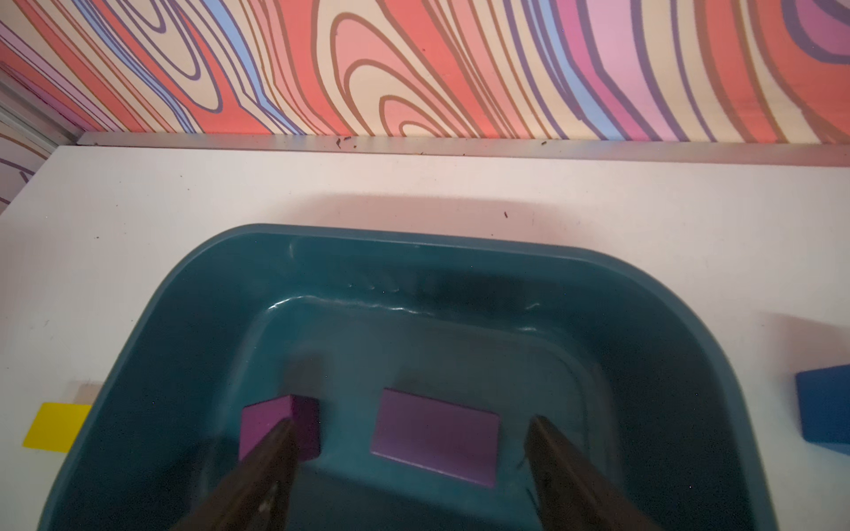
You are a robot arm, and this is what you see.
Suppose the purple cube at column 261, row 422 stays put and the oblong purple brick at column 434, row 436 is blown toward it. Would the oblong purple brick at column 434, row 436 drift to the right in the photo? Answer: no
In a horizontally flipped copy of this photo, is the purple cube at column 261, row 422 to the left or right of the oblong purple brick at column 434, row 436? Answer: right
